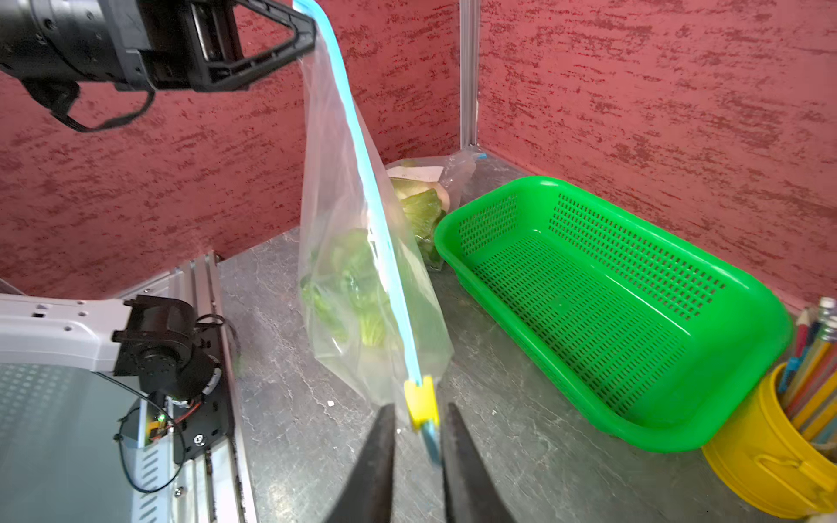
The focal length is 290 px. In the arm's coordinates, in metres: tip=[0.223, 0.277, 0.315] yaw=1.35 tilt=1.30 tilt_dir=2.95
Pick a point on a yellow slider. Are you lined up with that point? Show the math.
Yellow slider: pixel (420, 398)
Spot straight below the gripper: (415, 423)
Gap right in the image ≈ 0.003 m
Gap up in the image ≈ 0.005 m
Image right, in the arm's axes = (cos(yaw), sin(yaw)) = (cos(1.35), sin(1.35)) = (0.219, 0.976)
Image up, in the arm's axes = (-sin(yaw), cos(yaw)) = (-0.976, 0.219)
Move = gap right · image right + gap up · image up = 0.003 · (0.219, 0.976) + 0.005 · (-0.976, 0.219) = (-0.004, 0.004) m
New position = tip + move = (0.223, 0.277) + (-0.004, 0.004) = (0.219, 0.281) m
Length of the move = √((-0.004)² + 0.004²) = 0.006 m
Lined up (within 0.02 m)? 0.006 < 0.02, so yes
